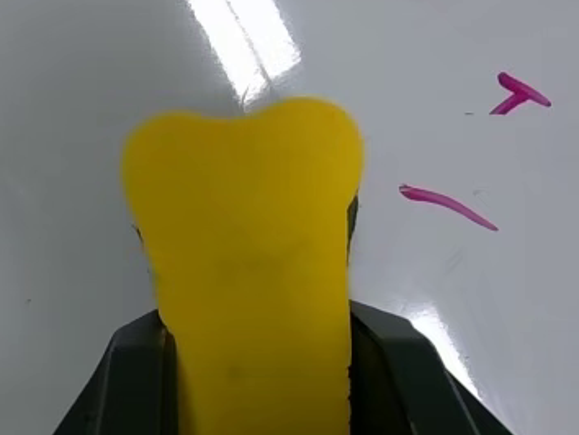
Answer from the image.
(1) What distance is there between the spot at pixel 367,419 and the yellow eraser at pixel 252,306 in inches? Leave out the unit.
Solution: 0.8
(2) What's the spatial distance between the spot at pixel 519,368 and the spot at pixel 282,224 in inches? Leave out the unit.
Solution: 2.4
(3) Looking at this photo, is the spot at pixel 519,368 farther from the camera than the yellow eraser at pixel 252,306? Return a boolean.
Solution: true
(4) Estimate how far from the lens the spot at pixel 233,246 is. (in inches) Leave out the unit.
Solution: 3.3
